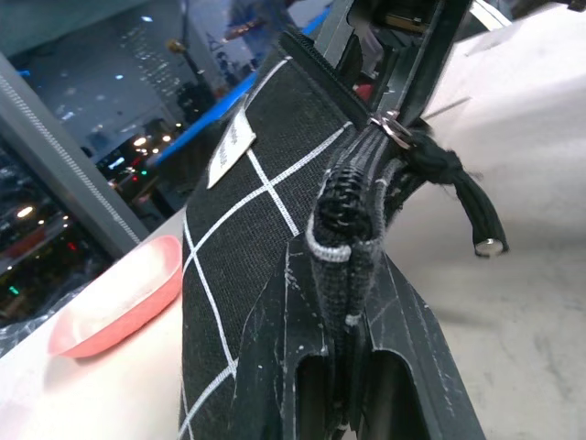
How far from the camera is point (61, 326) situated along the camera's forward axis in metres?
0.36

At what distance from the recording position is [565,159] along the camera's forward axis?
0.22 meters

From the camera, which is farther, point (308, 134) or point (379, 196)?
point (308, 134)

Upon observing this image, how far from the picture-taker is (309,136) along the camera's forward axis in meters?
0.11

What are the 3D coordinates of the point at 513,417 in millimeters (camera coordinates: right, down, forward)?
(79, 71, 128)

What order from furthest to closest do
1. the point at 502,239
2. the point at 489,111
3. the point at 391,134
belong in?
the point at 489,111, the point at 502,239, the point at 391,134

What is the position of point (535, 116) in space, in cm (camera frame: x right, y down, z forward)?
(19.4, -8.4, 28.5)

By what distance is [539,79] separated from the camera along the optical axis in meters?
0.34

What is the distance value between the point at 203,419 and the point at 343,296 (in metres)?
0.08

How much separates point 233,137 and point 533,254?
0.16m

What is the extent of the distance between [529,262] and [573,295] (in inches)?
1.07

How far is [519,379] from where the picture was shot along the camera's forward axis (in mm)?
137

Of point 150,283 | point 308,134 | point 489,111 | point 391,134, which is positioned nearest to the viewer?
point 391,134

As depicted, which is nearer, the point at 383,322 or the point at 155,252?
the point at 383,322

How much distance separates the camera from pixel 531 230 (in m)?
0.19

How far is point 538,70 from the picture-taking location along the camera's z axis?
35.4cm

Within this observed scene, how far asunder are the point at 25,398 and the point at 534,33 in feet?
2.31

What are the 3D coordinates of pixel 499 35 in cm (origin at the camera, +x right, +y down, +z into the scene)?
(30.0, -27.0, 51.6)

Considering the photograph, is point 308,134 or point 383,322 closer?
point 383,322

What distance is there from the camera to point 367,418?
65mm

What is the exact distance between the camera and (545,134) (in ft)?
0.84

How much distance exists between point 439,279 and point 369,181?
150 mm

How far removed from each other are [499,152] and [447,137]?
76 millimetres
